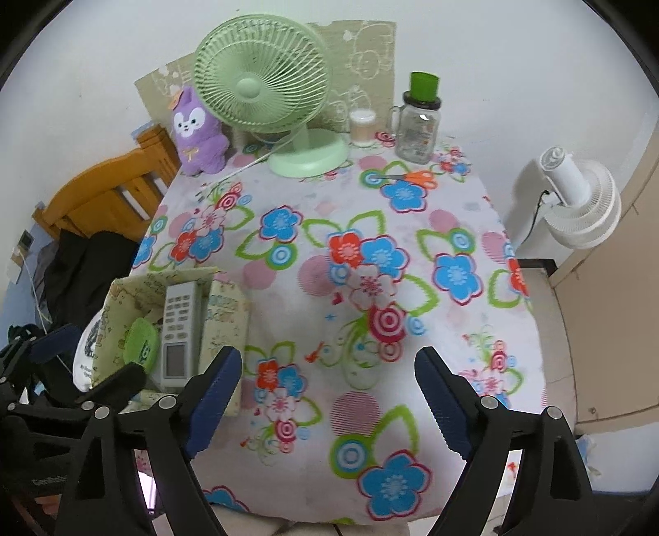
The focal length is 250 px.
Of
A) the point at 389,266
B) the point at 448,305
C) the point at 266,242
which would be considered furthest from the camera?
the point at 266,242

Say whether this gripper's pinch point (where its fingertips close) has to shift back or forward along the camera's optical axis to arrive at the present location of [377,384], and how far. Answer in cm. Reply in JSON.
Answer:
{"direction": "forward", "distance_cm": 14.8}

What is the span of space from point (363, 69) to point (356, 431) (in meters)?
0.633

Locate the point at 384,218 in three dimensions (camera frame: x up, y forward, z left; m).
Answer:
(0.101, 0.391, -0.091)

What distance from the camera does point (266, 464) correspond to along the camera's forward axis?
239 millimetres

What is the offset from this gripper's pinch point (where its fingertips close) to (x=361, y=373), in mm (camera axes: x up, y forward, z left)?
(-71, 155, -39)

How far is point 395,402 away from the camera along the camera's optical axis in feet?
0.865

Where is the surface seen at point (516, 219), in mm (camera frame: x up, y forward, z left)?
(240, 752, -722)

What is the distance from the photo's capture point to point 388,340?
30.0cm

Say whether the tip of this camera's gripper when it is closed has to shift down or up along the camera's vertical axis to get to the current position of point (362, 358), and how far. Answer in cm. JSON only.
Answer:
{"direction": "down", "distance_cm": 5.5}

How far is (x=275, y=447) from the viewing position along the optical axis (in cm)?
25.0

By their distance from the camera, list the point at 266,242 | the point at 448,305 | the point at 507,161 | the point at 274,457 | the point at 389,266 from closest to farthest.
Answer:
the point at 274,457
the point at 448,305
the point at 389,266
the point at 266,242
the point at 507,161

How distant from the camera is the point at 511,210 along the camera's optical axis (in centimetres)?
71.9

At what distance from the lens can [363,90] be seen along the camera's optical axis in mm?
436

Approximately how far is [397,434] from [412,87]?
0.522 metres

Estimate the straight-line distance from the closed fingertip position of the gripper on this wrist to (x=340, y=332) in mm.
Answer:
185

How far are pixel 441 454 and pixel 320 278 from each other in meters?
0.281

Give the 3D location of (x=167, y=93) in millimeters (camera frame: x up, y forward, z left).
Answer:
(447, 384, 381)

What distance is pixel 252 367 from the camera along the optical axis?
0.982 ft

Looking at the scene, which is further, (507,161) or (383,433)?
(507,161)

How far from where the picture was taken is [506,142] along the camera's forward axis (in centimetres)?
49.4

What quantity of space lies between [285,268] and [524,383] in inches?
14.98

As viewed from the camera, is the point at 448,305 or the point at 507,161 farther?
the point at 507,161

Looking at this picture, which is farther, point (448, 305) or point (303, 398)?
point (448, 305)

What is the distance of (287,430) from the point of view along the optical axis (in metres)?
0.260

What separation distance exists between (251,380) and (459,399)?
0.901 ft

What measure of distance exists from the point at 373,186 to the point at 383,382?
1.077 ft
